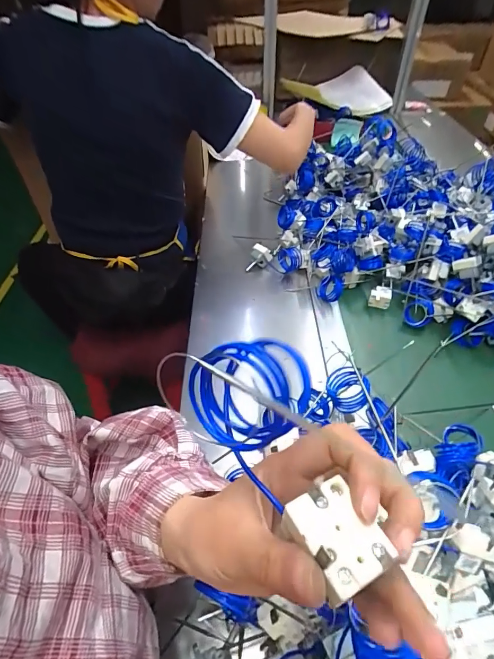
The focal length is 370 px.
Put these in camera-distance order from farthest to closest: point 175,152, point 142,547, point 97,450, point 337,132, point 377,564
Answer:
point 337,132, point 175,152, point 97,450, point 142,547, point 377,564

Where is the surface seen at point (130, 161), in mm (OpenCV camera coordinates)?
(-204, -293, 650)

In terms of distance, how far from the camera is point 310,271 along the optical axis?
28.31 inches

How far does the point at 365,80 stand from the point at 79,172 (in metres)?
1.211

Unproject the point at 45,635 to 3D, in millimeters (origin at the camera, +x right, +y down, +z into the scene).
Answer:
(-104, 158, 192)

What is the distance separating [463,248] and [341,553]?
0.650 metres

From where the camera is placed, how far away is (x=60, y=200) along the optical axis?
70.8 cm

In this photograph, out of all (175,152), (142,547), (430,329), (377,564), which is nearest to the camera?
(377,564)

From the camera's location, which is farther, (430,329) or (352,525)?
(430,329)

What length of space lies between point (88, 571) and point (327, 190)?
2.829 feet

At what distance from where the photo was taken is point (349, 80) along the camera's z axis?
1.353 meters

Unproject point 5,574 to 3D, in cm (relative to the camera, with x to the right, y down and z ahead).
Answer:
(-11.6, 11.7, 17.9)

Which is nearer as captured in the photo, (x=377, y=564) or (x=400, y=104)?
(x=377, y=564)

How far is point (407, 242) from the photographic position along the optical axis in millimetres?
711

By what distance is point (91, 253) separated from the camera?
775mm

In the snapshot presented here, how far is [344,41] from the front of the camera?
1.297 metres

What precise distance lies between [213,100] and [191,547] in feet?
2.439

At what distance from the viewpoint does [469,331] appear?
1.980 ft

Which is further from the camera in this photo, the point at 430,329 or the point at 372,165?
the point at 372,165

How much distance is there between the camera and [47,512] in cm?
22.0

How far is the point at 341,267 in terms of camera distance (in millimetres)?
713

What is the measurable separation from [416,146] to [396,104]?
0.601 meters

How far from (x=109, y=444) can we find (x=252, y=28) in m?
1.770
